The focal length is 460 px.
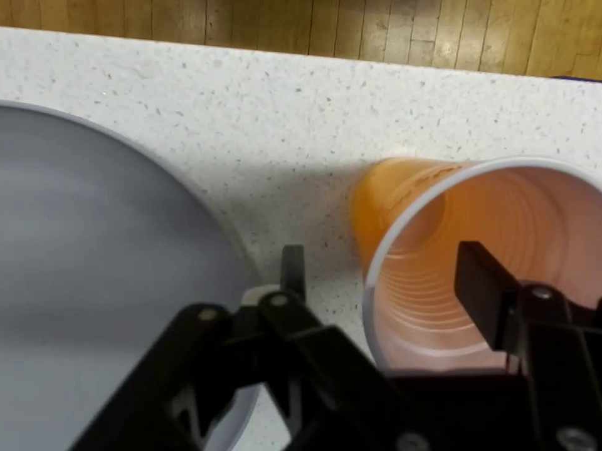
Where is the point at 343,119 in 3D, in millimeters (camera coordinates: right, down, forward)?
(23, -56, 243)

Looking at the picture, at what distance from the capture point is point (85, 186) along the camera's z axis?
23.7 centimetres

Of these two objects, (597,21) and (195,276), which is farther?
(597,21)

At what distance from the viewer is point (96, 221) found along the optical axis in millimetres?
244

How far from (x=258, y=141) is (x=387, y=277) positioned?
0.098 metres

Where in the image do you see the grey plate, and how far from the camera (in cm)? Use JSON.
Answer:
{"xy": [51, 250], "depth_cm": 24.6}

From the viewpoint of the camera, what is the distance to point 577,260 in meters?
0.172

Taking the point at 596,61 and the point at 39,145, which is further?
the point at 596,61

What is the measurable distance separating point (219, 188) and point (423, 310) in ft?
0.401

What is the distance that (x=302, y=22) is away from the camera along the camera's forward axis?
3.330 feet

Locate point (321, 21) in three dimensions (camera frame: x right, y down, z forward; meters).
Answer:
(0.045, -0.456, 1.018)

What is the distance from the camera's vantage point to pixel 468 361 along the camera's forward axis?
187mm

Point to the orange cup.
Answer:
(374, 207)

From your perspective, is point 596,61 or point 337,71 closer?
point 337,71

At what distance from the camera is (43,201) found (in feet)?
0.781

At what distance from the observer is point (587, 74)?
1103 mm

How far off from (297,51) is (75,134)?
0.888 m

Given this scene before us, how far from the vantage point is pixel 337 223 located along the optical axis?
0.851ft

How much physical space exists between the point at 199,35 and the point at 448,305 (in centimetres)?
96.4
